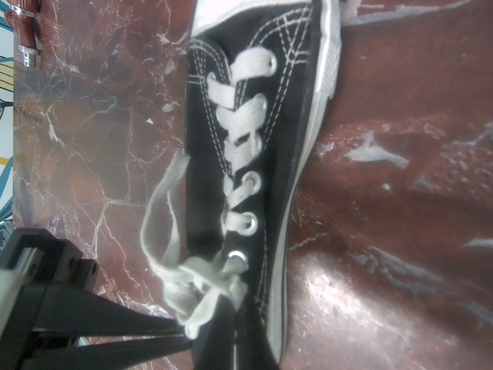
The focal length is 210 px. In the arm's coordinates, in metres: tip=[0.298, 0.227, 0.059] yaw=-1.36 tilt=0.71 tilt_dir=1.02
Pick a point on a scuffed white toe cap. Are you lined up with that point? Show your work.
Scuffed white toe cap: at (220, 4)
Where the gripper would land if lowered straight down: (276, 261)
Error right in the picture ~ -0.010 m
Error up in the picture ~ 0.127 m
Picture right, in the arm's axes = (cos(yaw), sin(yaw)) = (cos(-1.36), sin(-1.36)) = (0.209, -0.978)
Picture up, in the arm's axes = (-sin(yaw), cos(yaw)) = (0.978, 0.209)
Move = error right * picture right + error up * picture up = -0.010 * (0.209, -0.978) + 0.127 * (0.978, 0.209) = (0.122, 0.036) m
Goal = tip + move = (0.298, 0.227) + (0.122, 0.036) = (0.420, 0.263) m
Length of the move = sqrt(0.122**2 + 0.036**2) = 0.127 m
Lined up (within 0.02 m)? 0.127 >= 0.02, so no
